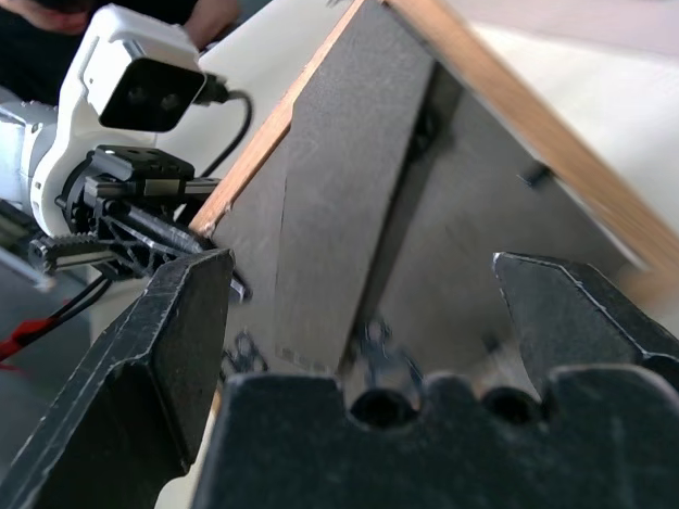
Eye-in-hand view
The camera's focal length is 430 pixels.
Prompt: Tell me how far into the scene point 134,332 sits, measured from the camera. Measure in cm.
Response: ~6.3 centimetres

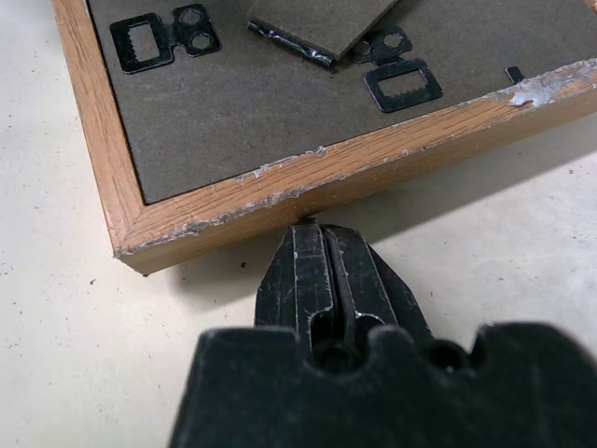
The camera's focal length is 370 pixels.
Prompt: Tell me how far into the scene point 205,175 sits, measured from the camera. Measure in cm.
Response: ~10.0 centimetres

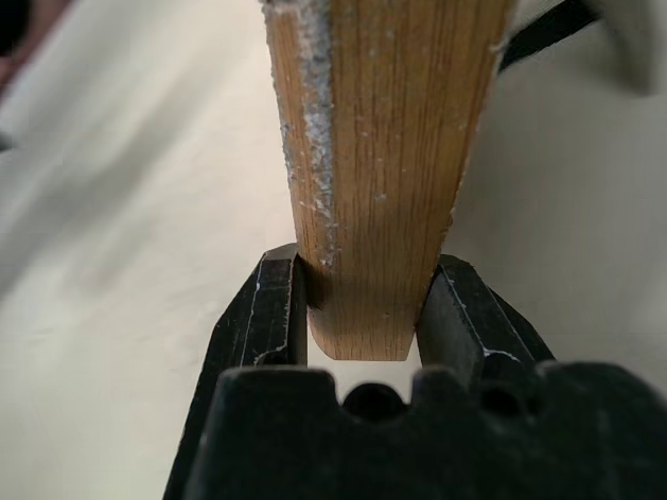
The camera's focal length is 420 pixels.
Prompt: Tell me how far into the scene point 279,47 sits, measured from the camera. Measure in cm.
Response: ~6.1 centimetres

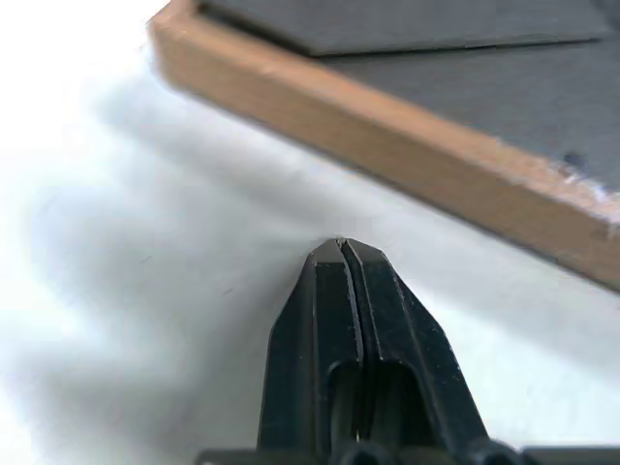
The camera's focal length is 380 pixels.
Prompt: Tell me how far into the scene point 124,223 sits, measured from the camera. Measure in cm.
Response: ~10.0 centimetres

